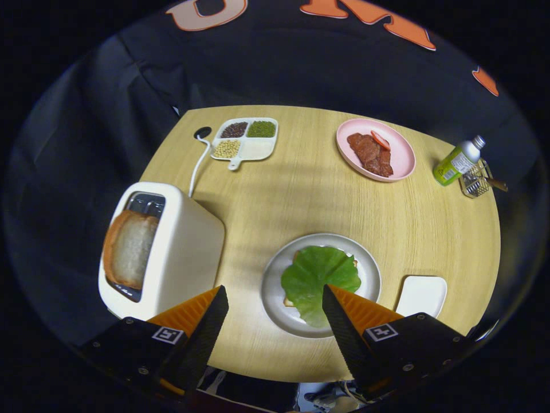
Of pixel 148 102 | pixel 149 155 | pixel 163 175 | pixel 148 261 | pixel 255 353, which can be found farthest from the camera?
pixel 149 155

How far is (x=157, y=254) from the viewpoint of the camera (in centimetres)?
17.6

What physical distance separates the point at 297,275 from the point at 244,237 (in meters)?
0.130

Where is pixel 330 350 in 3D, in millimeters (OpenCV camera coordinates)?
(100, 294, 229)

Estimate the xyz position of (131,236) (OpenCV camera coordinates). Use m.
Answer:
(-0.177, 0.040, 0.180)

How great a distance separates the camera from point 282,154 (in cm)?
43.2

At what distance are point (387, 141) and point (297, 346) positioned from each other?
570 mm

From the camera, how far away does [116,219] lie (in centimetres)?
17.9

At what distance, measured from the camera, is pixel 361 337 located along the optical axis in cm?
6.2

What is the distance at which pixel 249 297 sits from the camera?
294mm

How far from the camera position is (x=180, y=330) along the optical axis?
69 millimetres

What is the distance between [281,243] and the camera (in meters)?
0.335

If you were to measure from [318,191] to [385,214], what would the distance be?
0.496 feet

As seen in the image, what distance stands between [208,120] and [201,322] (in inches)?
25.06

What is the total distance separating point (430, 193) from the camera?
1.122 ft

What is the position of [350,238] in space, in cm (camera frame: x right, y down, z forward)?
(13.9, 6.8, 32.3)

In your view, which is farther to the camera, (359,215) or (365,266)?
(359,215)

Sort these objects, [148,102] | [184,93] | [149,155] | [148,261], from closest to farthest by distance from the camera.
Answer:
[148,261]
[148,102]
[184,93]
[149,155]

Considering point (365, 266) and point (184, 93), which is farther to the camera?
point (184, 93)

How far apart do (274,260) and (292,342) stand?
0.183 m

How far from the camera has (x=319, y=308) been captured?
25.2cm

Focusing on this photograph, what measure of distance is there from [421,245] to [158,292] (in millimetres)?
455

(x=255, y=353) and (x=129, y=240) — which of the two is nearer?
(x=129, y=240)
